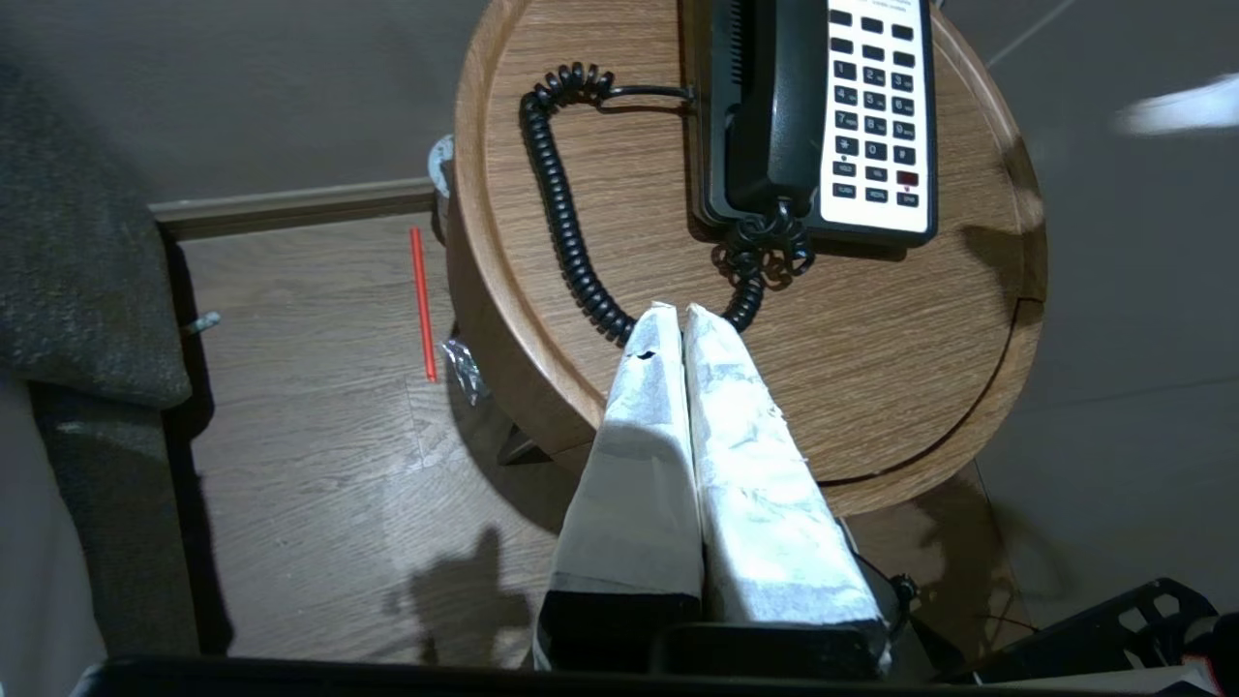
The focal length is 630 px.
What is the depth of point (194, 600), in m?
0.748
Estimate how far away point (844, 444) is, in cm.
37.2
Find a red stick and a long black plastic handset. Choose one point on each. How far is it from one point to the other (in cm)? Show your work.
Red stick: at (414, 230), depth ~ 93.4 cm
Long black plastic handset: at (776, 124), depth ~ 31.9 cm
Difference in the image plane ~ 39.6 cm
Depth difference = 93.4 - 31.9 = 61.5 cm
Total distance = sqrt(difference in the image plane**2 + depth difference**2) = sqrt(39.6**2 + 61.5**2) = 73.1 cm
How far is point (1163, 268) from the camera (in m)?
0.760
